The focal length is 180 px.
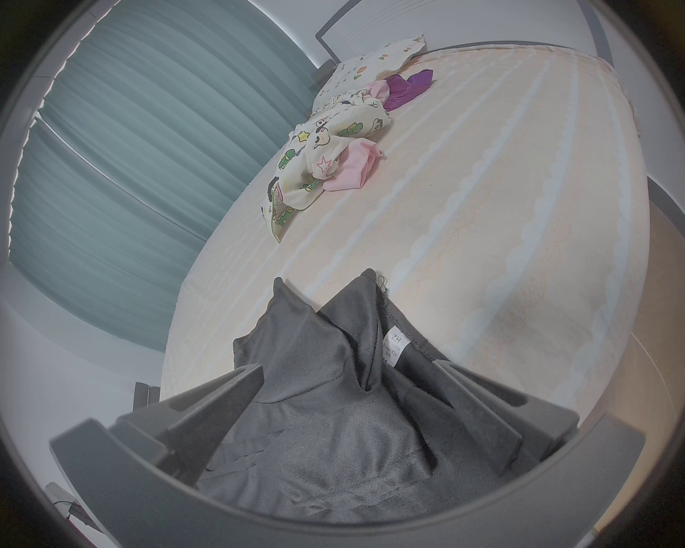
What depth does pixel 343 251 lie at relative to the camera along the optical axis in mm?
215

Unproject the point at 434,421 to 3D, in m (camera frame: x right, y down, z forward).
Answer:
(0.054, 0.086, 0.084)

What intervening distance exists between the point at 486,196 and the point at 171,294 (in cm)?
221.2

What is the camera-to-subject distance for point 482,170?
0.482 feet

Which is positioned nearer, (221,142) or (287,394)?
(287,394)

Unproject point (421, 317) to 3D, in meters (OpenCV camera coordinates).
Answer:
(0.060, 0.032, 0.131)

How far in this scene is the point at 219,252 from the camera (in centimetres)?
62.8

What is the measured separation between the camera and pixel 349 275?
193mm

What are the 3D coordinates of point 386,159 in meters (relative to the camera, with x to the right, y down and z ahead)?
(0.068, -0.176, 0.251)

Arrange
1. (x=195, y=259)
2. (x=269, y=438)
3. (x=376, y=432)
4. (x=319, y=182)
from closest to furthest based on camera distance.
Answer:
(x=376, y=432), (x=269, y=438), (x=319, y=182), (x=195, y=259)

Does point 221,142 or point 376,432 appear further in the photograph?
point 221,142

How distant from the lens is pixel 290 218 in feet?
1.123

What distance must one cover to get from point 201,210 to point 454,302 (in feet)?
5.672

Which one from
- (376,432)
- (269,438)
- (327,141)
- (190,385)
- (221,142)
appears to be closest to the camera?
(376,432)

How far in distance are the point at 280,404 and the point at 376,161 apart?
0.344 m

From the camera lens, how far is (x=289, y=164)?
0.880 ft

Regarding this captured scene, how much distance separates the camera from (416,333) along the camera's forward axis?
0.126m

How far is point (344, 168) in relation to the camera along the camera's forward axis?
0.267 m

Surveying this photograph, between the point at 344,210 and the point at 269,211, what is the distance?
0.142m

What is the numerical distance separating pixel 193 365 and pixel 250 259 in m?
0.320

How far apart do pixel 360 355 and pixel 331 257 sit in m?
0.125

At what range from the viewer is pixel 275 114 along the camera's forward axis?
110.7 centimetres

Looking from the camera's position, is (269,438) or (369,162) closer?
(269,438)
